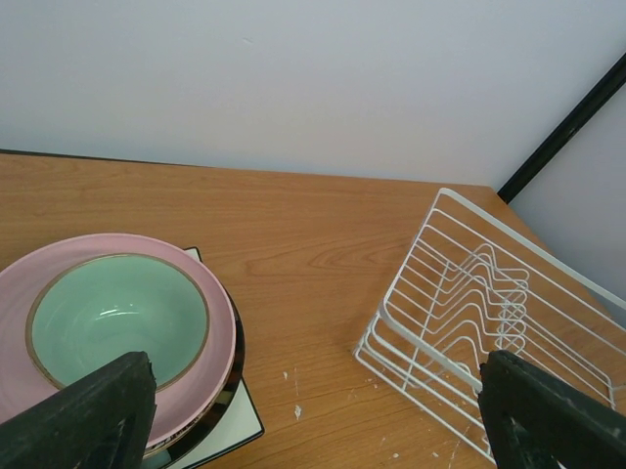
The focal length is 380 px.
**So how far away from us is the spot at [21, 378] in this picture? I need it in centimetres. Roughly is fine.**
28 cm

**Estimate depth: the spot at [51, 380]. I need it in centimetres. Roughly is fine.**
23 cm

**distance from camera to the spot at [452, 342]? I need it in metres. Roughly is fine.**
0.52 m

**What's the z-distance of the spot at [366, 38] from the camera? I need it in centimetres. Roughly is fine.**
53 cm

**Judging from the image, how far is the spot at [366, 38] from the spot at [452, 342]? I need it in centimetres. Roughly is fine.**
44 cm

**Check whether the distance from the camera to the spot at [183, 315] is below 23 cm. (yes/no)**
No

